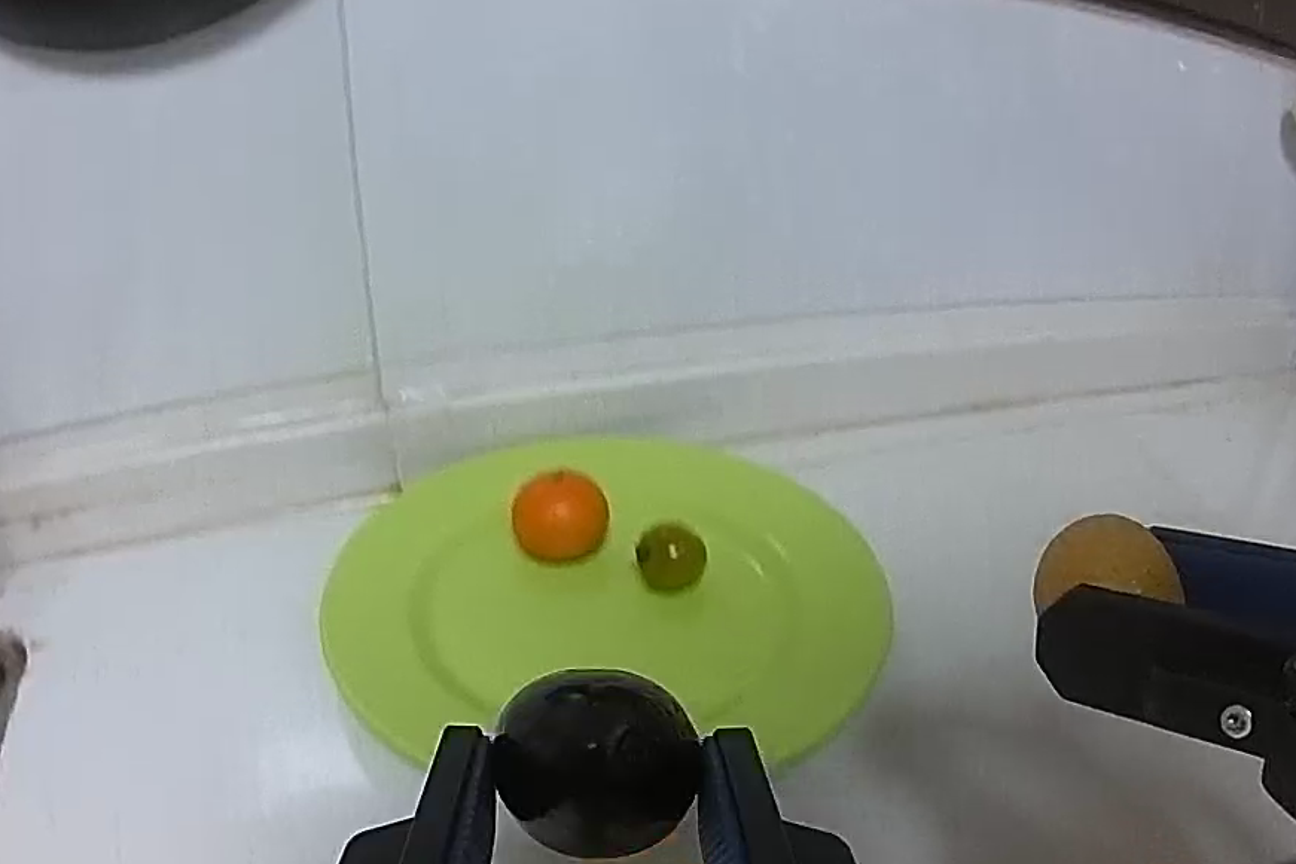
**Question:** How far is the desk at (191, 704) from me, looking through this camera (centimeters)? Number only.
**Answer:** 32.4

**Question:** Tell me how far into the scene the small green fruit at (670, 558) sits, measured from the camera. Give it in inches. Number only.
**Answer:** 14.2

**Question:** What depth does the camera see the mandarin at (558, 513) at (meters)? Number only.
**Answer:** 0.376

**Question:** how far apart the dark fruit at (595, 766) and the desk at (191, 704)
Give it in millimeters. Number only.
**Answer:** 269

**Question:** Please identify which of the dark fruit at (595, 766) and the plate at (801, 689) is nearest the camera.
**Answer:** dark fruit

